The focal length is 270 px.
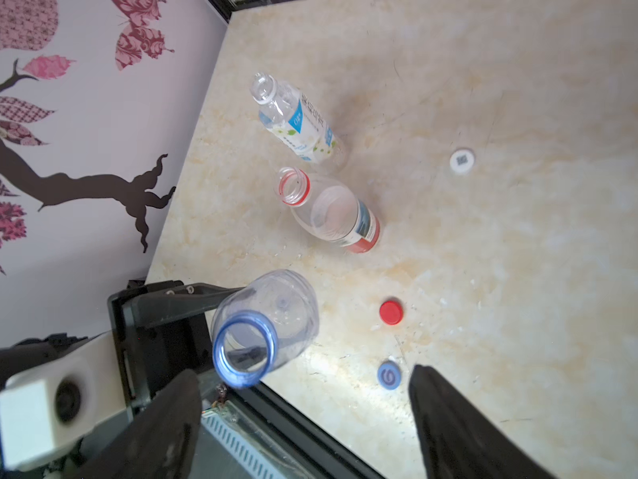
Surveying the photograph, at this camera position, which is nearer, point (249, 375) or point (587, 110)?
point (249, 375)

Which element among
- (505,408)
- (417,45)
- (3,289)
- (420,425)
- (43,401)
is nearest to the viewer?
(420,425)

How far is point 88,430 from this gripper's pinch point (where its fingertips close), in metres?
0.128

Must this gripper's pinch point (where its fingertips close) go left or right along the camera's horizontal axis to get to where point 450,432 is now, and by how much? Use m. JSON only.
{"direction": "right", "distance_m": 0.040}

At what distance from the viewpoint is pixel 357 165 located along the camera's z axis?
453 mm

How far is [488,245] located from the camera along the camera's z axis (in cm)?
35.7

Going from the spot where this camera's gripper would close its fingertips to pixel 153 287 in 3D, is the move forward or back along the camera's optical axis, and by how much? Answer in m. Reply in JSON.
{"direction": "forward", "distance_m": 0.112}

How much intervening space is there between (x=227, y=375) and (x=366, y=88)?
0.475m

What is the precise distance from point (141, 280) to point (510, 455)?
0.851 meters

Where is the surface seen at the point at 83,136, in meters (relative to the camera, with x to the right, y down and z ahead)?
(-0.493, -0.200, 0.528)

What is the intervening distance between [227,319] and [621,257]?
0.407 metres

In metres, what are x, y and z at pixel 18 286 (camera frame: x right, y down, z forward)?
(-0.600, 0.088, 0.507)

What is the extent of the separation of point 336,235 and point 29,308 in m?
0.679

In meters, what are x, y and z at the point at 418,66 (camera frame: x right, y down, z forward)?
(0.159, -0.260, 0.432)

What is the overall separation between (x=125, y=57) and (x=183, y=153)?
229 mm

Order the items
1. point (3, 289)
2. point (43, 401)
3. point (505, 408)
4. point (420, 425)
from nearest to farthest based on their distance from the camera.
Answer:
1. point (420, 425)
2. point (43, 401)
3. point (505, 408)
4. point (3, 289)

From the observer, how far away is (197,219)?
2.000 feet

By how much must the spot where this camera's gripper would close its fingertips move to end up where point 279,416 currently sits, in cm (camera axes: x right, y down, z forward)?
(-6.3, 22.6, 35.4)

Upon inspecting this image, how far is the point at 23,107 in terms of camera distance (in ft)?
1.459

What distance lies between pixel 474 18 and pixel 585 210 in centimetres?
29.8

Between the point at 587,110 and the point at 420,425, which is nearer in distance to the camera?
the point at 420,425

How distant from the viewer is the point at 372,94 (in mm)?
460

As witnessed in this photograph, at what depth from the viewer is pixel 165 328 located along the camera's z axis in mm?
205

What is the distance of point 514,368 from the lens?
329 mm

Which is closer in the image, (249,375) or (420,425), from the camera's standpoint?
(420,425)

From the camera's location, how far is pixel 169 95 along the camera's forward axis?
0.651m

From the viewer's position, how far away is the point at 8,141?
441mm
